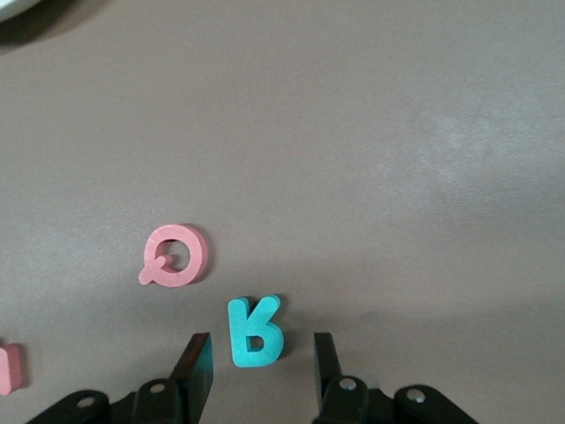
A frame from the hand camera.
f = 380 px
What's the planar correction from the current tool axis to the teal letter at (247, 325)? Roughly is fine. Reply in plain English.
9 mm to the left and 1 mm up to line up with the teal letter at (247, 325).
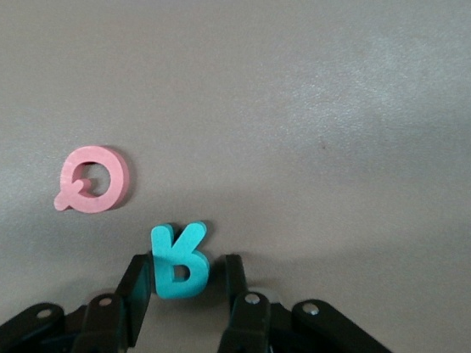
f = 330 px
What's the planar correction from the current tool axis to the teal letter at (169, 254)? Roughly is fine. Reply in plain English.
7 mm to the left and 12 mm up to line up with the teal letter at (169, 254).
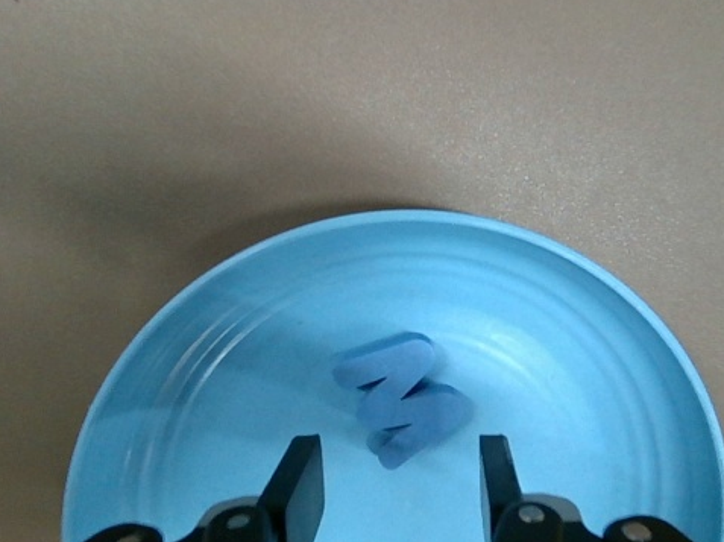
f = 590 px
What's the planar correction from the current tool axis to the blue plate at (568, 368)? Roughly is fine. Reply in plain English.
52 mm to the right and 19 mm up to line up with the blue plate at (568, 368).
